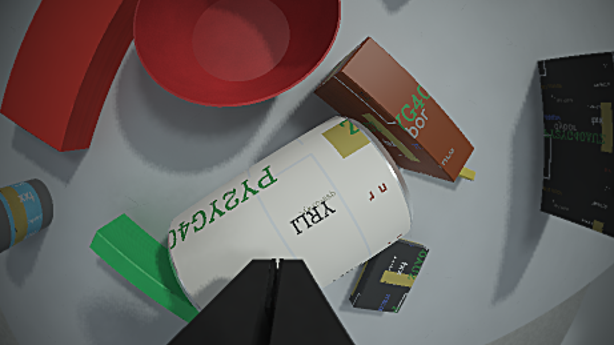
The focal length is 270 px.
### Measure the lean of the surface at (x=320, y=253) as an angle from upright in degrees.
About 83°

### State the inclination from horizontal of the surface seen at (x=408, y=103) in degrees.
About 0°

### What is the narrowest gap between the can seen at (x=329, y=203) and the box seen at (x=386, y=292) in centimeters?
About 2.2 cm

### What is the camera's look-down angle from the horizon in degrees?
About 78°

